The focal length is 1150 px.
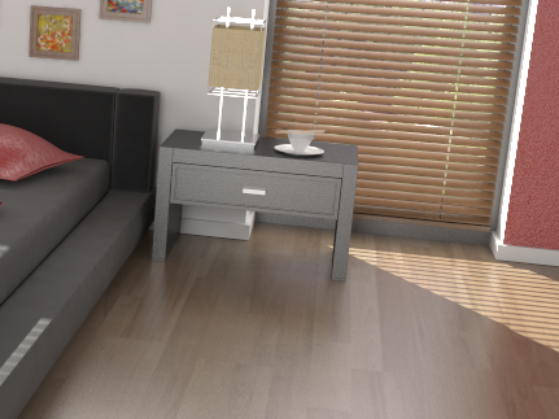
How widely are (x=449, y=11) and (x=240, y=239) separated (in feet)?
4.03

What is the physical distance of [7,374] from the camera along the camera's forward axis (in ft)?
8.24

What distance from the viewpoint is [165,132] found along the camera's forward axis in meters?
4.52

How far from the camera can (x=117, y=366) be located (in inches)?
123

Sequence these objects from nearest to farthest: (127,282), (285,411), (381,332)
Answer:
(285,411), (381,332), (127,282)

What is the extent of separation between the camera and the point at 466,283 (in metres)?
4.28

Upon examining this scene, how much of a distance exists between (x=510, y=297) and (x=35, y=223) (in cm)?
174

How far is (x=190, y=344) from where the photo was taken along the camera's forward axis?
11.0ft

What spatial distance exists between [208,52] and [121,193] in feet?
2.11

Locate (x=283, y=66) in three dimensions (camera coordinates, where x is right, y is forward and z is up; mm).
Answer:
(13, 4711, 578)

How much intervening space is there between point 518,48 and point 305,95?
84 centimetres

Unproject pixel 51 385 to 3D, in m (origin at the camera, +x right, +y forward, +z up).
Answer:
(-0.59, 2.95, -0.46)

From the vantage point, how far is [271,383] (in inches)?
123

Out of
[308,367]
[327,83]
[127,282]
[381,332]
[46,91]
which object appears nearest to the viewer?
[308,367]

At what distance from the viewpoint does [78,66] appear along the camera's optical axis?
4.48m

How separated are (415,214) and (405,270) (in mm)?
505

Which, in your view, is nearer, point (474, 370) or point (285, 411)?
point (285, 411)

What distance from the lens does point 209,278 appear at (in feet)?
13.2

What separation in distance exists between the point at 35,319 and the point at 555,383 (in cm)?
149

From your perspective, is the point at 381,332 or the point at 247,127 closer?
the point at 381,332

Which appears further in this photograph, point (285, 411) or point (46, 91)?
point (46, 91)

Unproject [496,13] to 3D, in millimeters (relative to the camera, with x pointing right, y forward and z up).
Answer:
(830, 4615, 759)

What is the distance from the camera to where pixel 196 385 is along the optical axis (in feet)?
10.0
